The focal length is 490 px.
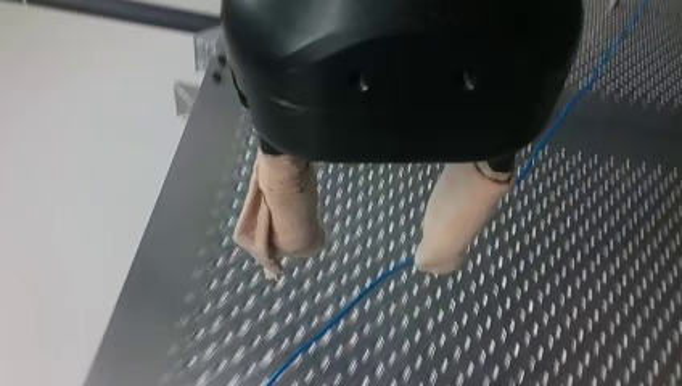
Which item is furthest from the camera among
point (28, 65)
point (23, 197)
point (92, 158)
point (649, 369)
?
point (28, 65)

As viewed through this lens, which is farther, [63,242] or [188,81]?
[188,81]

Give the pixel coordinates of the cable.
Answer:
(346, 309)

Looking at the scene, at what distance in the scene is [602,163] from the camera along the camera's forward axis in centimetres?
55.2

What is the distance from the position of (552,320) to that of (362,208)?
0.613ft

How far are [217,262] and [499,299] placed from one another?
234mm

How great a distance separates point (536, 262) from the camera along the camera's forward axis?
0.445m

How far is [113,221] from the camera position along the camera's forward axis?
42.3 cm

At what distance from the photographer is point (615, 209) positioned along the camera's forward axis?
50.8 centimetres

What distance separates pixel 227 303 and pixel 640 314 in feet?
1.158

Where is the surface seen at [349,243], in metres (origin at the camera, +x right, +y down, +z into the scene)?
(0.003, 0.031, 0.422)

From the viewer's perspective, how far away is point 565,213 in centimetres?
49.1

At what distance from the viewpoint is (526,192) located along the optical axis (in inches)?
19.72

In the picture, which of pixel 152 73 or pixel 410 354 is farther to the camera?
pixel 152 73

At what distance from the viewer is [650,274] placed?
0.460 m

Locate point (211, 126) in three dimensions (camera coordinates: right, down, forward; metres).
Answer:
(-0.133, -0.081, 0.481)

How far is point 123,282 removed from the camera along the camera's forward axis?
38.2 centimetres

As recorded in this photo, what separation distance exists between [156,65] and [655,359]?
58.9 cm
